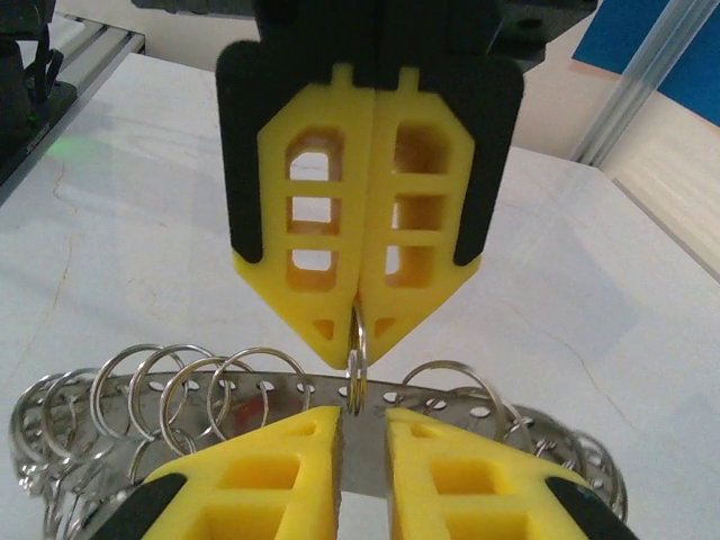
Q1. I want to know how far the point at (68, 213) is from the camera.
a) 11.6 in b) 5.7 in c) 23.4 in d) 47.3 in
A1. a) 11.6 in

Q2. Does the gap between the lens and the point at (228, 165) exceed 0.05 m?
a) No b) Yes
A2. b) Yes

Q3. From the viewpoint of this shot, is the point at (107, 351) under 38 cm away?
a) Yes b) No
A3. a) Yes

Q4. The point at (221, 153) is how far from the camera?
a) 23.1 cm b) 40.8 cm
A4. b) 40.8 cm

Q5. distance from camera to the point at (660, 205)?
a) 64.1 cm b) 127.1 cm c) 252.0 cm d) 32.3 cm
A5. a) 64.1 cm

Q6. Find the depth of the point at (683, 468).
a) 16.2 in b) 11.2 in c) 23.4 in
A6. b) 11.2 in

